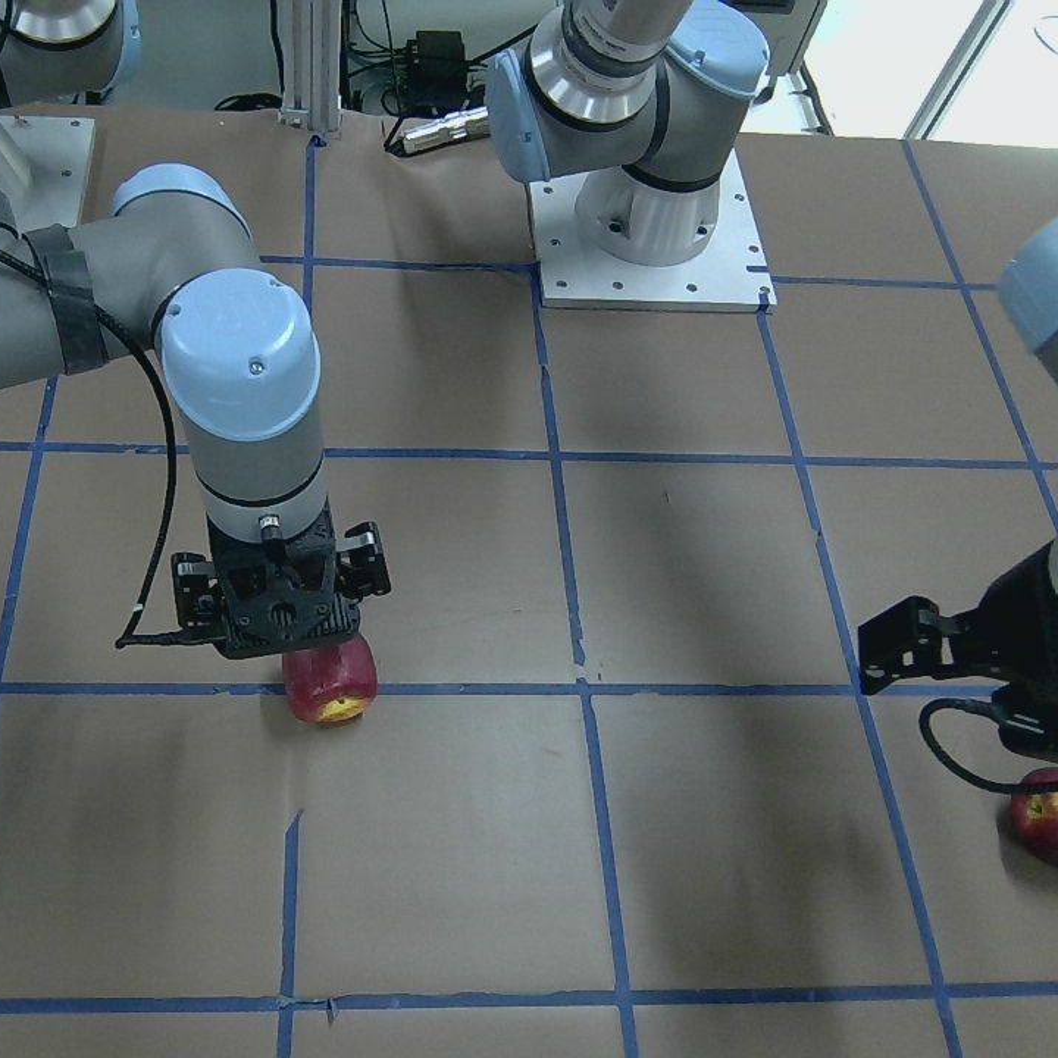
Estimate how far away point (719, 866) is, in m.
0.801
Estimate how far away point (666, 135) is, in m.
0.953
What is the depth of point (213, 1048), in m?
0.716
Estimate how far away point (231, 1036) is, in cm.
72.0
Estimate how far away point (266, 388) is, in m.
0.497
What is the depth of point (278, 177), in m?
1.150
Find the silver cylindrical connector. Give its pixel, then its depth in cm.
(469, 125), 116.7 cm
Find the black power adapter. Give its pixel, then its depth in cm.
(435, 62), 223.5 cm
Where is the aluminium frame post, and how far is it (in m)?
(312, 28), 1.085 m
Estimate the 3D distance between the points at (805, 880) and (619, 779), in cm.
15.8
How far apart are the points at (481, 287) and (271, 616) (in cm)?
60.7
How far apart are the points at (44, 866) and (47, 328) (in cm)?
43.2
